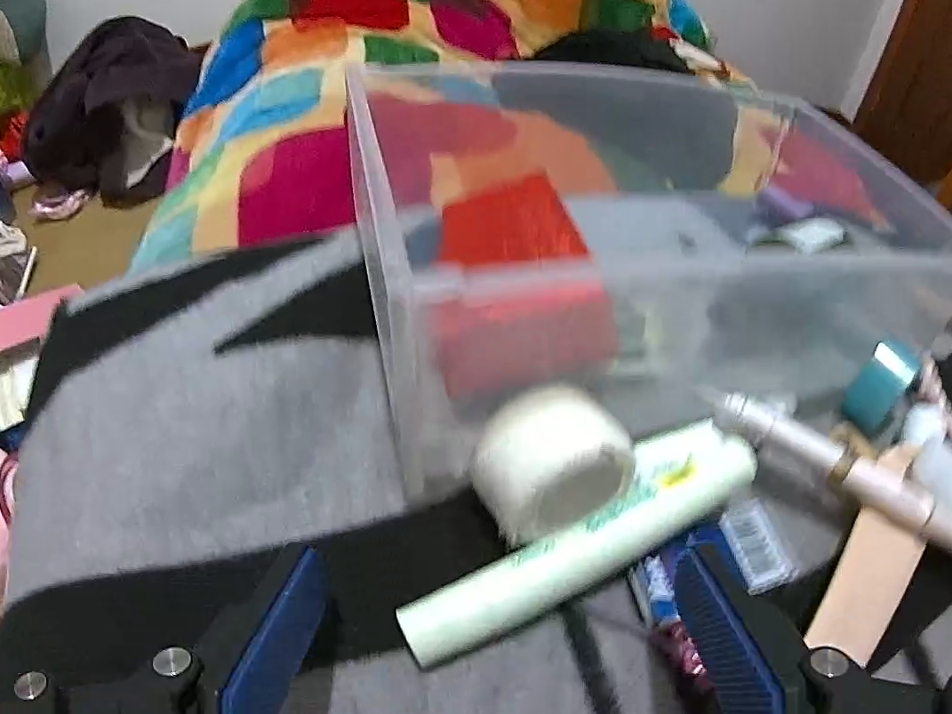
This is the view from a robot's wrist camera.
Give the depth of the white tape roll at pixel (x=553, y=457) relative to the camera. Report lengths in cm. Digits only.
12.7
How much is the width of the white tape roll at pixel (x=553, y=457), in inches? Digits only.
1.5
